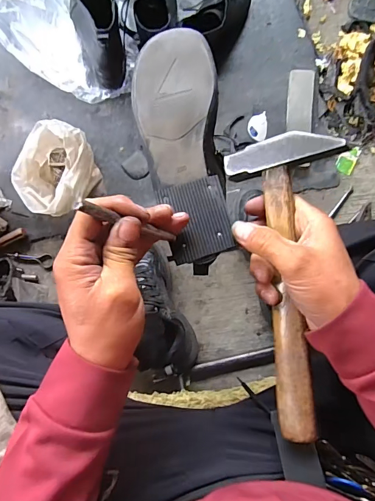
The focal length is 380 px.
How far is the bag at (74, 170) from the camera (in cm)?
65.8
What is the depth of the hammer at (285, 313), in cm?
32.4
